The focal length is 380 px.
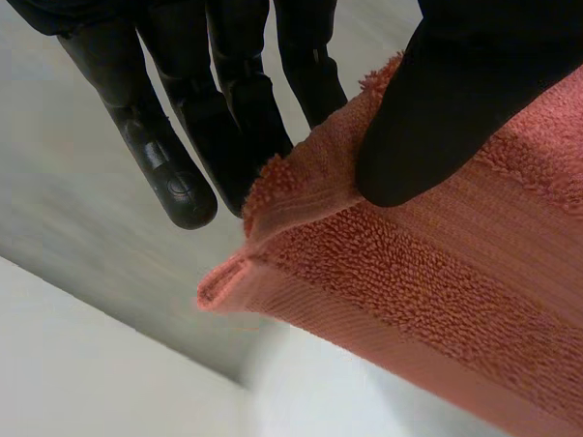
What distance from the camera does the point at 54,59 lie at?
1.608 feet

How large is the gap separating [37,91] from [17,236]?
0.199 metres

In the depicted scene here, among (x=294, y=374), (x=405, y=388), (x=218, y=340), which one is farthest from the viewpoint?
(x=218, y=340)

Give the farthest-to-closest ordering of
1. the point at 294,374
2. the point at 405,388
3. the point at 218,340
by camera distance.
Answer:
the point at 218,340 → the point at 294,374 → the point at 405,388

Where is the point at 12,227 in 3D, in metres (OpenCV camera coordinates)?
(-0.385, 0.013, 0.517)

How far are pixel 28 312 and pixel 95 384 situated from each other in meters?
0.132

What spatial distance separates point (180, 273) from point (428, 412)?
1.360ft

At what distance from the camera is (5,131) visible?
1.618 feet

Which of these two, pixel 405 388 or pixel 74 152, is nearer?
pixel 405 388

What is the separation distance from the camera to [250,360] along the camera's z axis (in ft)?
1.854

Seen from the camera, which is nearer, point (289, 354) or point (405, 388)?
point (405, 388)

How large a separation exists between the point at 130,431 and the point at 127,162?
1.115 ft

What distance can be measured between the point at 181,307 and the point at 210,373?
111 mm

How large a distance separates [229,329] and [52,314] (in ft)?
0.834

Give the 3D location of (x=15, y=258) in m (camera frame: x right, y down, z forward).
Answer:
(-0.387, 0.056, 0.527)

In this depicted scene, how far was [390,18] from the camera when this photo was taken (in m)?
0.579

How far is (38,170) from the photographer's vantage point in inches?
20.09

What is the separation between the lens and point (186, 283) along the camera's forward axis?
58.8cm

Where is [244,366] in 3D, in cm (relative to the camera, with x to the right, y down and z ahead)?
(-7.2, 22.6, 57.4)

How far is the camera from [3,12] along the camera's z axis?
0.469m

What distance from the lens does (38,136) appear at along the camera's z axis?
0.503 metres

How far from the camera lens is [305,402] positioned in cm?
39.9
